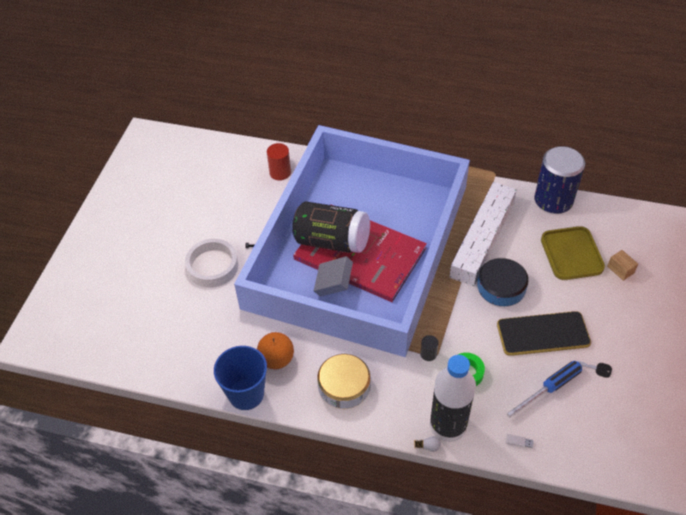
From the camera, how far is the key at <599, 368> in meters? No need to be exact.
1.3 meters

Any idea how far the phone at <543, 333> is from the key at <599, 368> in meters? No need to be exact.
0.1 meters

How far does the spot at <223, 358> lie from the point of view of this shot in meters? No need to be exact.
1.3 meters

